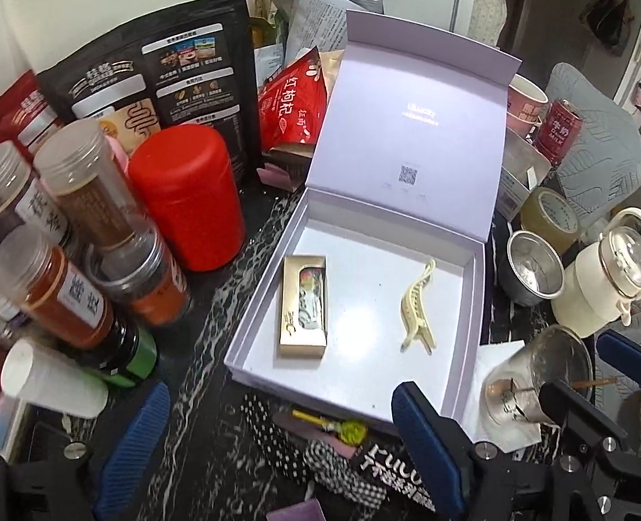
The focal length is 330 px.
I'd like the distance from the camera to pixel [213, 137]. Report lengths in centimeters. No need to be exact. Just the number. 29
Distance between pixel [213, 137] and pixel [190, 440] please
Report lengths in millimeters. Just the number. 300
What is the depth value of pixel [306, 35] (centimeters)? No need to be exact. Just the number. 44
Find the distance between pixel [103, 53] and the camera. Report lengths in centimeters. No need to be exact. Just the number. 23
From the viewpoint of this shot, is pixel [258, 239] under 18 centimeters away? no
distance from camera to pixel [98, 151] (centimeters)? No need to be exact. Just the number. 18
